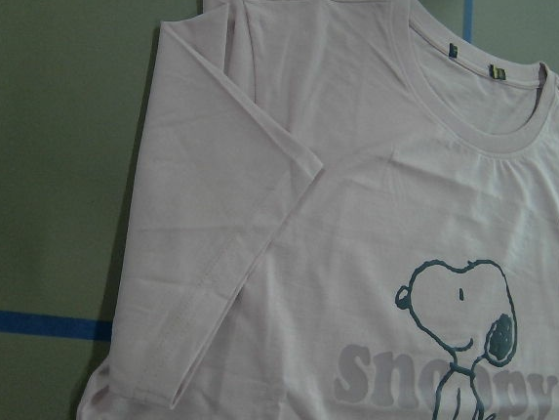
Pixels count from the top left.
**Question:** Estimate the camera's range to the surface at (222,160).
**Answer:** 27.7 centimetres.

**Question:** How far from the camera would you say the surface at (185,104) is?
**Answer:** 27.2 centimetres.

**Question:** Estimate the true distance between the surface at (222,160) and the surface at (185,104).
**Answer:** 4.0 centimetres.

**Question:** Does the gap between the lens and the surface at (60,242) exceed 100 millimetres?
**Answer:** Yes.

